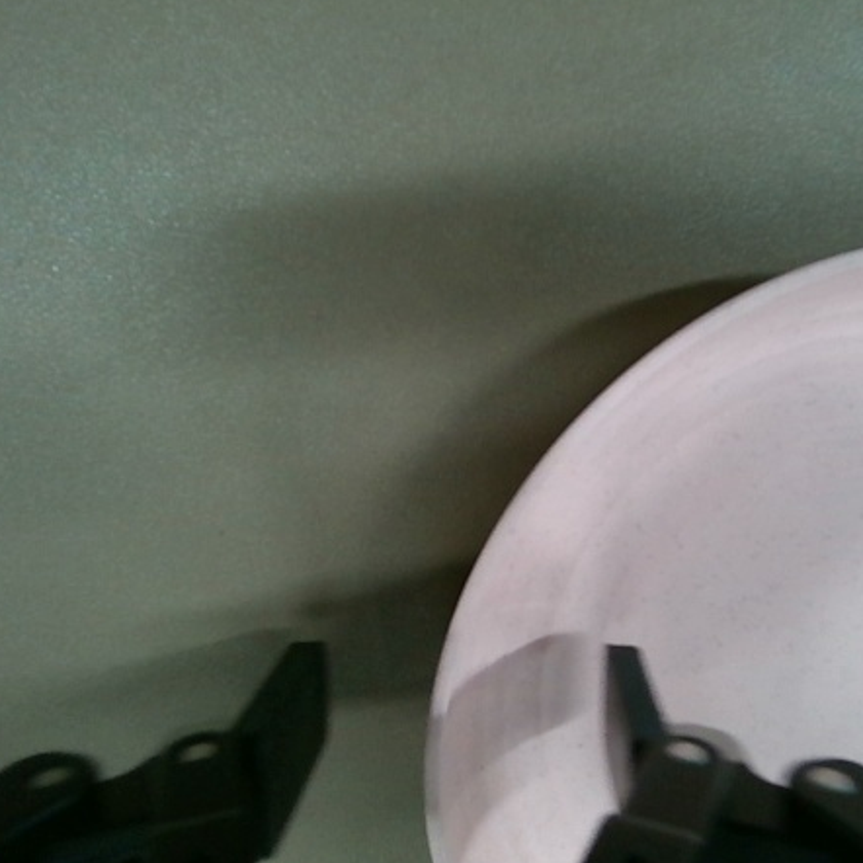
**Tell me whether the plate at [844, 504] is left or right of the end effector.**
right

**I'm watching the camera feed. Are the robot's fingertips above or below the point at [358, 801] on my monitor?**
above

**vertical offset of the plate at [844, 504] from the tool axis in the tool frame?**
up: 4.4 cm

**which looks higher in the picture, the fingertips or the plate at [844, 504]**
the plate at [844, 504]

